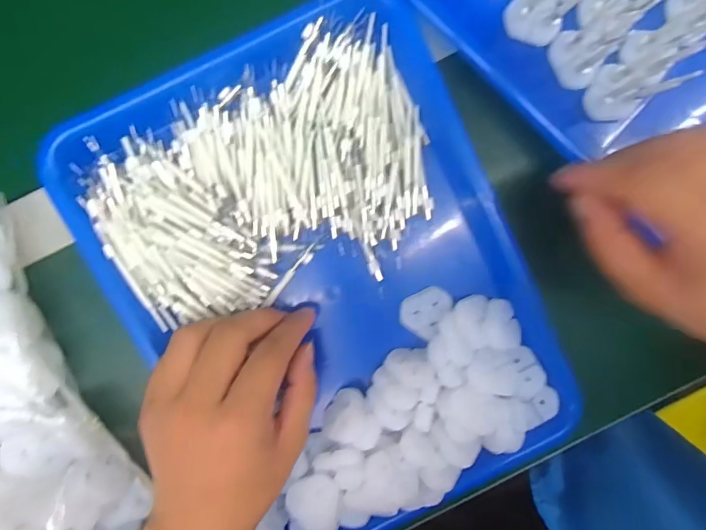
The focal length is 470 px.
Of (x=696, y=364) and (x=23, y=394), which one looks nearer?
(x=23, y=394)

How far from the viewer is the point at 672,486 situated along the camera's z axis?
1.013 ft

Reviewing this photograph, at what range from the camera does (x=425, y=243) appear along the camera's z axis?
1.063ft

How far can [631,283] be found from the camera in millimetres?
242

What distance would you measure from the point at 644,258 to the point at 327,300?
0.202 m

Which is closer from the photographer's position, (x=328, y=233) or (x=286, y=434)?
(x=286, y=434)

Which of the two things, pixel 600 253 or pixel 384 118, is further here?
pixel 384 118

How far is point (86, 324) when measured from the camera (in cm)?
33.8

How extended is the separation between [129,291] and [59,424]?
100mm

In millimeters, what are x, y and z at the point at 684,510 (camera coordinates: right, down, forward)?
(221, 163, 288)

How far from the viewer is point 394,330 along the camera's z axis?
328mm

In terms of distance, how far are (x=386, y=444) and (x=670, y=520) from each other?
0.630ft

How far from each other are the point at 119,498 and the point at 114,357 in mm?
96

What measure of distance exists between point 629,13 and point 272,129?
0.245 metres

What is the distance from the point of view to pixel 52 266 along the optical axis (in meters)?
0.325

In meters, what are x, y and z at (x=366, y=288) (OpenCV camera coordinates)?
(0.011, 0.017, 0.329)

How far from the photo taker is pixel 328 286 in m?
0.337

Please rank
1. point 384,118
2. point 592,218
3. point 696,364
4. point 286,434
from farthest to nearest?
point 696,364 > point 384,118 > point 286,434 > point 592,218

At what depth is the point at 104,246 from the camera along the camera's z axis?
0.301 meters

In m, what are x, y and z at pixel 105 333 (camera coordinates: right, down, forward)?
(-0.176, 0.050, 0.345)

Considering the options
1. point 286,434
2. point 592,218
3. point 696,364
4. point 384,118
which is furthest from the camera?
point 696,364

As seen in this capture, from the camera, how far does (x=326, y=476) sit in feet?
1.014

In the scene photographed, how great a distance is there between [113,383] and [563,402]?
1.057ft
